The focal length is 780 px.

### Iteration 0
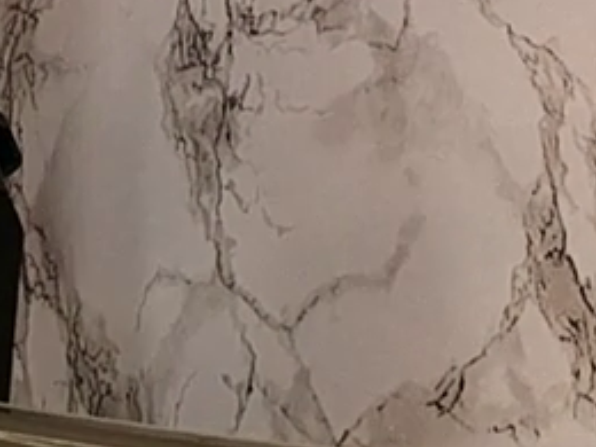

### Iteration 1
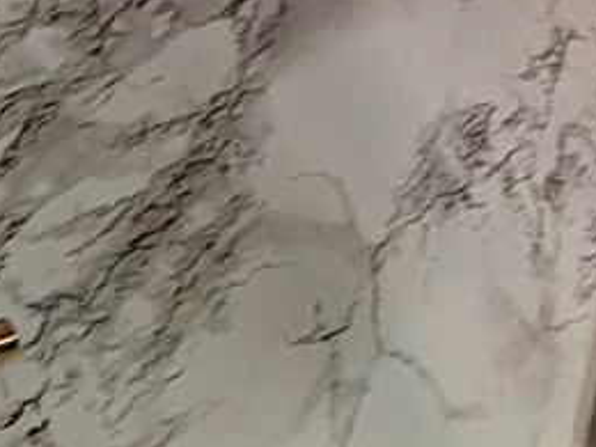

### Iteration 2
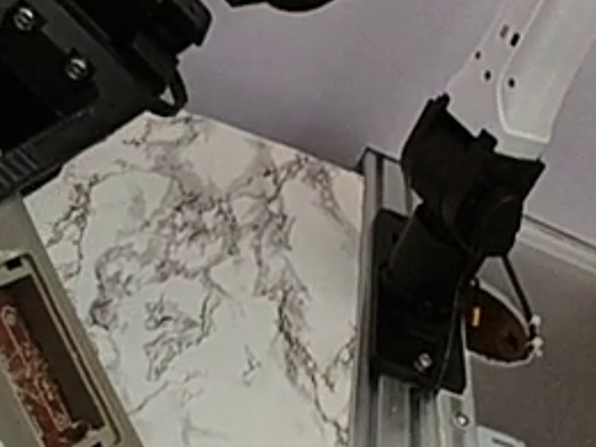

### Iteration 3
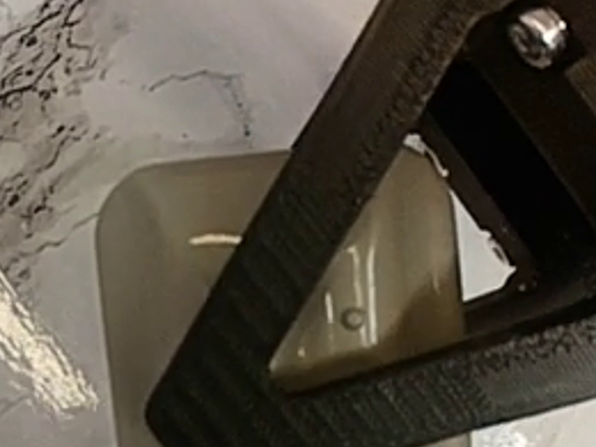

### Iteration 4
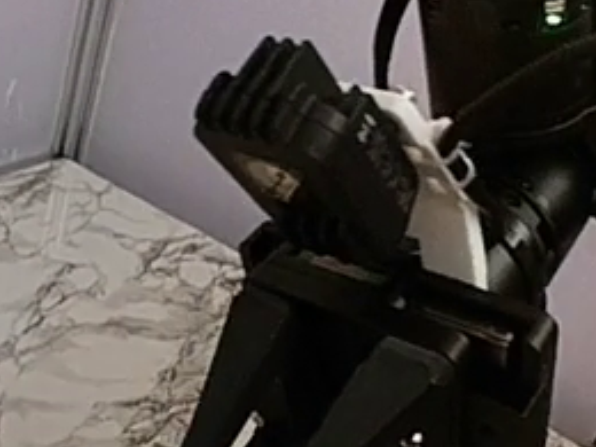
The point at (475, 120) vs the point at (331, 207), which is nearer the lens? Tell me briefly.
That's the point at (331, 207).
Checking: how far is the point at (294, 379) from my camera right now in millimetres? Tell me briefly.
Maybe 224 mm.
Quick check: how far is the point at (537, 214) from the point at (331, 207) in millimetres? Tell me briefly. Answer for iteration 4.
That's roughly 110 mm.
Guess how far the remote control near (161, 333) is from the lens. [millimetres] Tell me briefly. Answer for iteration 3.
About 96 mm.
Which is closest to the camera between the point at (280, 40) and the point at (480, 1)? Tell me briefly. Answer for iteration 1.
The point at (280, 40) is in front.
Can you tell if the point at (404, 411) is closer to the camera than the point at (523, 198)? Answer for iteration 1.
Yes.
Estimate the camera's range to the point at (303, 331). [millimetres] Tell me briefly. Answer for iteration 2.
That's 506 mm.
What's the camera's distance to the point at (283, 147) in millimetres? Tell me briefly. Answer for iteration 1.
The depth is 275 mm.
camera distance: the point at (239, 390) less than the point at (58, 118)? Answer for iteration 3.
Yes.
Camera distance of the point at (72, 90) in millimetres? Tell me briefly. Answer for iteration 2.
It's roughly 215 mm from the lens.
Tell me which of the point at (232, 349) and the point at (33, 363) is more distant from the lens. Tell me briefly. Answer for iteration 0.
The point at (33, 363), it's more distant.
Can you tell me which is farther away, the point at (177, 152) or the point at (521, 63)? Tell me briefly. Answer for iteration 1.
I think the point at (521, 63).
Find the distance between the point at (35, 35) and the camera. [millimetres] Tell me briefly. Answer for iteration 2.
About 204 mm.
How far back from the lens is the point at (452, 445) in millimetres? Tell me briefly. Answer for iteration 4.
Looks like 203 mm.
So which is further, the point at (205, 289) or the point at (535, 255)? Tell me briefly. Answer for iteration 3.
It would be the point at (535, 255).
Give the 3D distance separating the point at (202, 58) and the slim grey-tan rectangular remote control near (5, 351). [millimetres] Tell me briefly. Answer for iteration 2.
It's about 580 mm.
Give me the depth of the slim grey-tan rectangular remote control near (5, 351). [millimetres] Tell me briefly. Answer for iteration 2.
Around 180 mm.
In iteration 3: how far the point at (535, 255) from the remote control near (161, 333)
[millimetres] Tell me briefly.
I'd say 60 mm.
